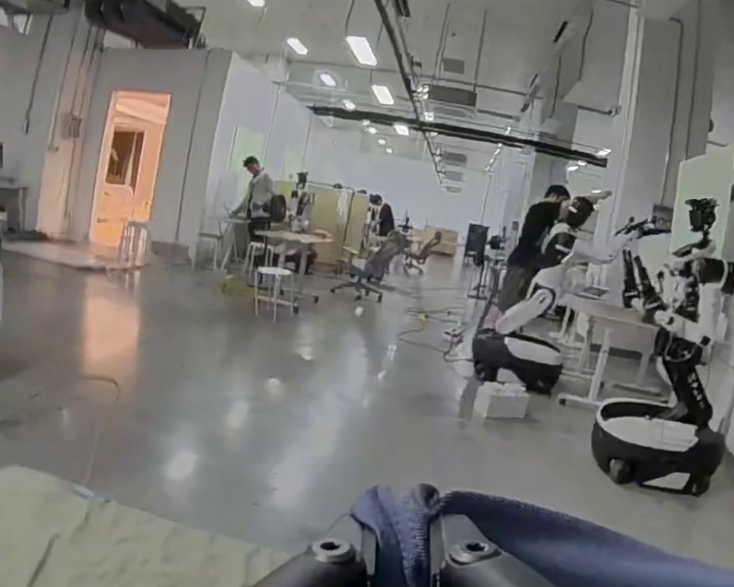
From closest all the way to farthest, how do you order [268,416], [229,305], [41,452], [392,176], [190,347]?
[41,452]
[268,416]
[190,347]
[229,305]
[392,176]

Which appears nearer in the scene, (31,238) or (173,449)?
(173,449)

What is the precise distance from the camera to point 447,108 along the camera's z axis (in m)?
7.374

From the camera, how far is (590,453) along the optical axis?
2.765 meters

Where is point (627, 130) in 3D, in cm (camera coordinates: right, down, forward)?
(292.8, -185.8, 527.2)

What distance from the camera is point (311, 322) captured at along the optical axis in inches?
195.56

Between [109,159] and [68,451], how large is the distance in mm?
6003

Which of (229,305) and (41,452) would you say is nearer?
(41,452)

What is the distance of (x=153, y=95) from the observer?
6.604m

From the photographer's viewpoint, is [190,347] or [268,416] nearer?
[268,416]

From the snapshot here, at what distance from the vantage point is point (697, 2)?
192.33 inches

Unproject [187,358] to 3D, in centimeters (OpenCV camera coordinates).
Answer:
(-121.6, 43.5, 341.7)

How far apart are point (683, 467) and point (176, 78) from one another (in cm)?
715.1

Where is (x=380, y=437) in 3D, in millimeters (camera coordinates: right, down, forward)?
(66, 760, 2707)

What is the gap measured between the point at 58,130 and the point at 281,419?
5.883 m

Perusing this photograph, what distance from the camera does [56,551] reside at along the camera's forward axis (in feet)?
2.392

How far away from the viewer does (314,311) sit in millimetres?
5422

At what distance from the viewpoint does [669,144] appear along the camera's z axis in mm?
5142

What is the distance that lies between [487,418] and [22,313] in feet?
11.371

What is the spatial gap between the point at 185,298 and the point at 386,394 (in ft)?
8.562

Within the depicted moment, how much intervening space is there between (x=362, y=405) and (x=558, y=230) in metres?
1.916

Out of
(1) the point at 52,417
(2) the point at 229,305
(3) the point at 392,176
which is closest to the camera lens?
(1) the point at 52,417

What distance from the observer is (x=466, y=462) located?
99.93 inches
